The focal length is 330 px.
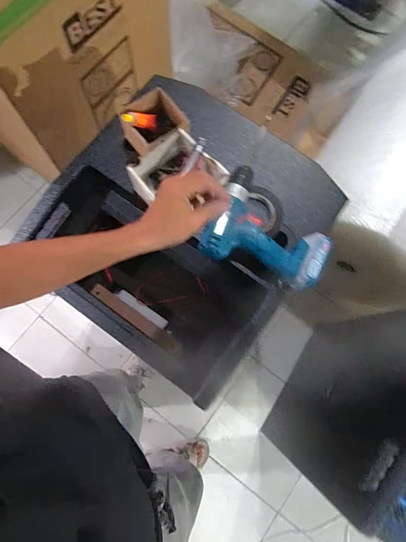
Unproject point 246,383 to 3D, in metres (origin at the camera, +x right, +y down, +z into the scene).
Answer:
(0.175, 0.455, 1.321)

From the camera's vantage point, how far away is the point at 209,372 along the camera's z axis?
0.64 meters

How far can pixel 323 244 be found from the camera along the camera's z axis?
0.55 metres

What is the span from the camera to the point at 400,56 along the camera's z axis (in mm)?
1201

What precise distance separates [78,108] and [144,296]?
2.109 ft

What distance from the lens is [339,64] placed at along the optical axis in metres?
1.65

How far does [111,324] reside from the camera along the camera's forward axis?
68.9cm

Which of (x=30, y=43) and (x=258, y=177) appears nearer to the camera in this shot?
(x=258, y=177)

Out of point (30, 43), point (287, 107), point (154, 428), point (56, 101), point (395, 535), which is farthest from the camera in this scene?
point (287, 107)

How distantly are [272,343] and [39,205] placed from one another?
106.4 centimetres

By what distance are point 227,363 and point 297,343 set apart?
2.628 feet

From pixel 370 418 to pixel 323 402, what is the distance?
0.17 meters

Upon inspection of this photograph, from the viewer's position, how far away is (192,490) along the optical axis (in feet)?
2.46

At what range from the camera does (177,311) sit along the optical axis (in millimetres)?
827

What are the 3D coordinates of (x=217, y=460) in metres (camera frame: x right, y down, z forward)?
(0.056, 0.732, 1.262)

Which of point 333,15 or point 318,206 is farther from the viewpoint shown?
point 333,15

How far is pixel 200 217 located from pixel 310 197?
31.9 cm

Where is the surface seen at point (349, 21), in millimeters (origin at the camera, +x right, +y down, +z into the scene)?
(784, -1334, 1747)

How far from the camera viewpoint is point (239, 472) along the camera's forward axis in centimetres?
124.6

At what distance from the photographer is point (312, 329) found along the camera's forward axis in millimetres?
1355

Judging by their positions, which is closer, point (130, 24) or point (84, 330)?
point (130, 24)

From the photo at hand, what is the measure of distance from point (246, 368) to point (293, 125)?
3.827ft

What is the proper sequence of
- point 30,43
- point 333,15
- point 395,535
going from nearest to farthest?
point 395,535 < point 30,43 < point 333,15
